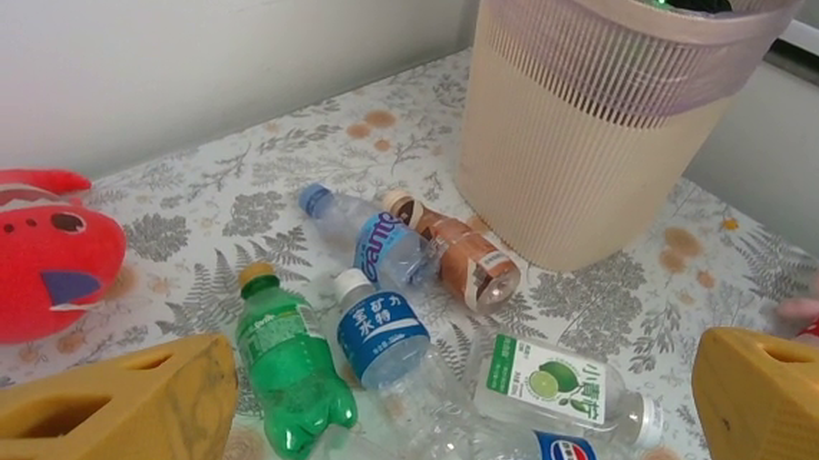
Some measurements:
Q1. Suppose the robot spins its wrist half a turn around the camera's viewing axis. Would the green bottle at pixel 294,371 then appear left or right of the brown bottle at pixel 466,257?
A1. right

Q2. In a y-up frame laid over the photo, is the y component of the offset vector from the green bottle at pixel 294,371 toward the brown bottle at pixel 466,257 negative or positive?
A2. positive

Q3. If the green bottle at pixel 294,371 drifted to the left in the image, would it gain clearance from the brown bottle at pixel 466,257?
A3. yes

